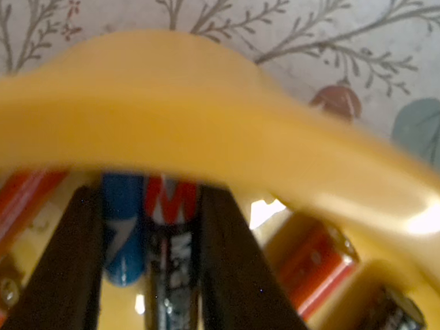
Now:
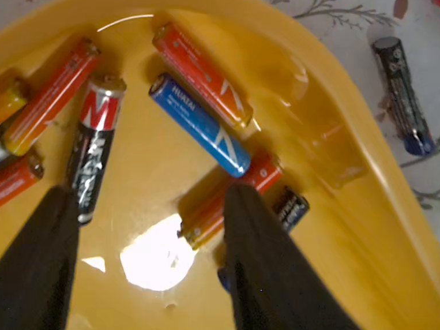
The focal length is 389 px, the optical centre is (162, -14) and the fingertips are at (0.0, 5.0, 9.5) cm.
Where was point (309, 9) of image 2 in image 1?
[385, 14]
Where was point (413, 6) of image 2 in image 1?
out of view
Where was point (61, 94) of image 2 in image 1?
[27, 197]
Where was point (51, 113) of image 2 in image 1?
[21, 219]
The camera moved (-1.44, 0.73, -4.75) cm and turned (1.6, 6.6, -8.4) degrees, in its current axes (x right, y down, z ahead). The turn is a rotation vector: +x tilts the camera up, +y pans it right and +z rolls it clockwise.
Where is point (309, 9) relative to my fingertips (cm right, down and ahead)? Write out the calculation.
In image 1: (385, 14)
Lens distortion: small
Corrected for the turn = (385, 14) rotated by (-1.6, -6.6, 8.4) degrees = (323, 51)
Parallax in y = 51 − 9 = 42 px
Pixels from centre = 51 − (-14) = 65 px
Depth = (focal length × move down − pixels from centre × move ahead) ÷ parallax = (389 × 0.73 − 65 × (-4.75)) ÷ 42 = (283.97 − (-308.75)) ÷ 42 = 592.72 ÷ 42 = 14.1 cm
Right of the camera = (x − centre x) × depth ÷ focal length = (309 − 162) × 14.1 ÷ 389 = 5.3 cm
Down from the camera = (y − centre y) × depth ÷ focal length = (9 − (-14)) × 14.1 ÷ 389 = 0.8 cm
Offset = (right, down, depth) − fingertips = (5.3, 0.8, 14.1) − (0.0, 5.0, 9.5) = (5.3, -4.2, 4.6) cm
Would the fingertips close on that exact spot? no
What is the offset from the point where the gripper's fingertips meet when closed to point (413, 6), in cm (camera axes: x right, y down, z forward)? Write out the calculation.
In image 1: out of view, so can't triangulate
Depth by eye ≈ 14.4 cm
Right of the camera = (x − centre x) × depth ÷ focal length = (413 − 162) × 14.4 ÷ 389 = 9.3 cm
Down from the camera = (y − centre y) × depth ÷ focal length = (6 − (-14)) × 14.4 ÷ 389 = 0.7 cm
Offset = (right, down, depth) − fingertips = (9.3, 0.7, 14.4) − (0.0, 5.0, 9.5) = (9.3, -4.3, 4.9) cm
Would the fingertips close on that exact spot? no
